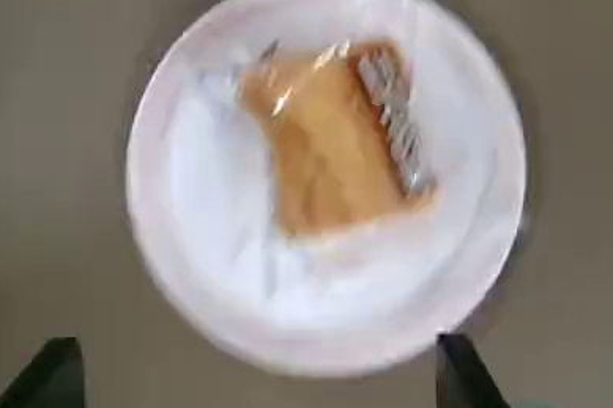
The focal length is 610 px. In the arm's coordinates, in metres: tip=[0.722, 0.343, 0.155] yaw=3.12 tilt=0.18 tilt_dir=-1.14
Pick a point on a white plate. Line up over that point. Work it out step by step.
White plate: at (200, 265)
Spot straight below the gripper: (304, 250)
Gap right in the picture: about -0.051 m
Gap up in the picture: about -0.008 m
Picture right, in the arm's axes = (cos(yaw), sin(yaw)) = (cos(3.12), sin(3.12)) = (-1.000, 0.022)
Picture up, in the arm's axes = (-sin(yaw), cos(yaw)) = (-0.022, -1.000)
Move = gap right * picture right + gap up * picture up = -0.051 * (-1.000, 0.022) + (-0.008) * (-0.022, -1.000) = (0.051, 0.007) m
Goal = tip + move = (0.722, 0.343) + (0.051, 0.007) = (0.773, 0.350) m
Distance to move = sqrt(0.051^2 + 0.007^2) = 0.051 m
Lined up already (within 0.02 m)? 0.051 >= 0.02, so no
